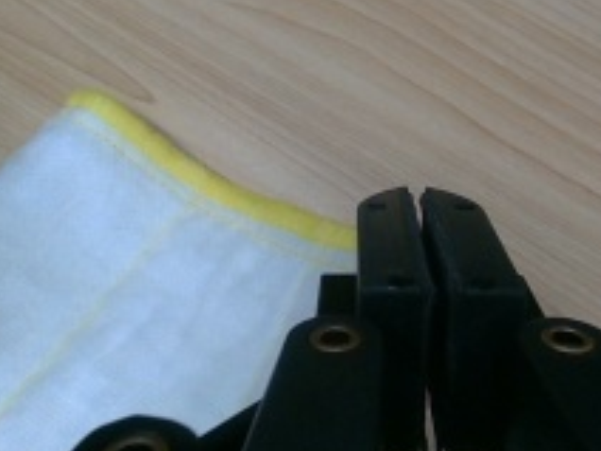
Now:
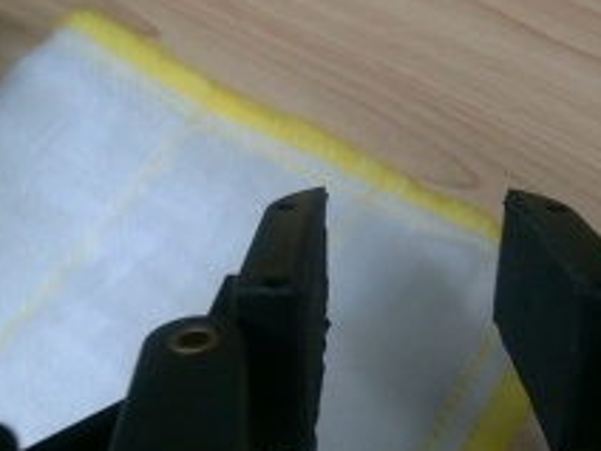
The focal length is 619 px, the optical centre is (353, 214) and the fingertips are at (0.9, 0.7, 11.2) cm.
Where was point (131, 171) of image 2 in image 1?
[133, 247]
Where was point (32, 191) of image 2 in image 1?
[47, 260]
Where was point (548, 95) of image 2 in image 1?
[490, 188]
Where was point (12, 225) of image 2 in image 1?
[29, 290]
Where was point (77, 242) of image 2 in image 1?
[84, 309]
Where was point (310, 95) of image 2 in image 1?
[286, 170]
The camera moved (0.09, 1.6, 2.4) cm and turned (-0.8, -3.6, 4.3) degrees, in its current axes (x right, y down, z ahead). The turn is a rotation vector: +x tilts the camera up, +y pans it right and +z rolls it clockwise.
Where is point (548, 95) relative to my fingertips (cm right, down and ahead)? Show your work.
Match in image 1: (490, 188)
Lens distortion: small
Without the rotation = (490, 188) rotated by (0.8, 3.6, -4.3) degrees = (529, 167)
Disparity in y = 167 - 95 = 72 px
Pixels from centre = 167 - 214 = -47 px
Depth = (focal length * move down - pixels from centre * move ahead) / disparity = (619 * 1.6 - (-47) * 2.4) / 72 = (990.4 - (-112.8)) / 72 = 1103.2 / 72 = 15.3 cm
Right of the camera = (x - centre x) * depth / focal length = (548 - 353) * 15.3 / 619 = 4.8 cm
Down from the camera = (y - centre y) * depth / focal length = (95 - 214) * 15.3 / 619 = -2.9 cm
Offset = (right, down, depth) - fingertips = (4.8, -2.9, 15.3) - (0.9, 0.7, 11.2) = (3.9, -3.6, 4.1) cm
Between the fingers? no
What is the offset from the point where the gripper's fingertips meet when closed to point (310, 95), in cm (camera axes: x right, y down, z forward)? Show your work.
Match in image 1: (286, 170)
Lens distortion: small
Without the rotation = (286, 170) rotated by (0.8, 3.6, -4.3) degrees = (322, 165)
Disparity in y = 165 - 95 = 70 px
Pixels from centre = 165 - 214 = -49 px
Depth = (focal length * move down - pixels from centre * move ahead) / disparity = (619 * 1.6 - (-49) * 2.4) / 70 = (990.4 - (-117.6)) / 70 = 1108 / 70 = 15.8 cm
Right of the camera = (x - centre x) * depth / focal length = (310 - 353) * 15.8 / 619 = -1.1 cm
Down from the camera = (y - centre y) * depth / focal length = (95 - 214) * 15.8 / 619 = -3.0 cm
Offset = (right, down, depth) - fingertips = (-1.1, -3.0, 15.8) - (0.9, 0.7, 11.2) = (-2.0, -3.7, 4.6) cm
Between the fingers? no
